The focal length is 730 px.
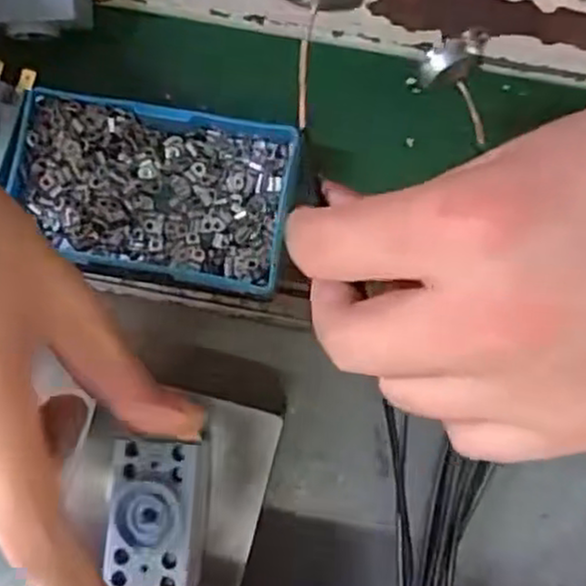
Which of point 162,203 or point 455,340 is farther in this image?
point 162,203

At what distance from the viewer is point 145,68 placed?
0.321m

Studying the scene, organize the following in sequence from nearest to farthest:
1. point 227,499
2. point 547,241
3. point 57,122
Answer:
point 547,241 → point 227,499 → point 57,122

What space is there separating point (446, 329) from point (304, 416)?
4.82 inches

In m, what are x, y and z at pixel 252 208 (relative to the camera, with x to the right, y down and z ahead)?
(-0.017, -0.036, 0.308)

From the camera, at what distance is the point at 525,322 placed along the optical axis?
0.155m

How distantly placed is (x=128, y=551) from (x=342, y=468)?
85 millimetres

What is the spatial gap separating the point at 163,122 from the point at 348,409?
5.57 inches

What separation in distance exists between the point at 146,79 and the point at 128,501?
184mm

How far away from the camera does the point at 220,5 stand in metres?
0.323

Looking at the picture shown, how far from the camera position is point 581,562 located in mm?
273

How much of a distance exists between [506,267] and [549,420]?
0.042 meters

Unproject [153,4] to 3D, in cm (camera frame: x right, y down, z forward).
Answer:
(-6.2, -13.0, 32.4)

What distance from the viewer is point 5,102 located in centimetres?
30.1

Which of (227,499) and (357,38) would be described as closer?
(227,499)

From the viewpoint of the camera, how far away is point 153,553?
22.8 cm

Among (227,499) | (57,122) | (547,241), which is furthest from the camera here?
(57,122)

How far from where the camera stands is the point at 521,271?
15.1cm

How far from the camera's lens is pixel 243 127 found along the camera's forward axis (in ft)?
1.019

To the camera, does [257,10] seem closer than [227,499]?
No

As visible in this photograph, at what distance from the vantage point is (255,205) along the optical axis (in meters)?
0.308

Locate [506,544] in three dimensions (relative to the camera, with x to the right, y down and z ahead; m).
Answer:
(0.080, 0.094, 0.274)
